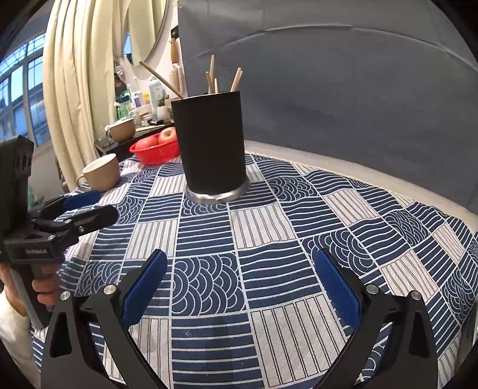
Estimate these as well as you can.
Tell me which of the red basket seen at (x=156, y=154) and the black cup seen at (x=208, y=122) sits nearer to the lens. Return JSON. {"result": "black cup"}
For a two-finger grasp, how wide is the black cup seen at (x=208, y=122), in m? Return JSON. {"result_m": 0.097}
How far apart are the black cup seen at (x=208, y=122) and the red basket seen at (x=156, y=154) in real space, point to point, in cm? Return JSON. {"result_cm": 26.5}
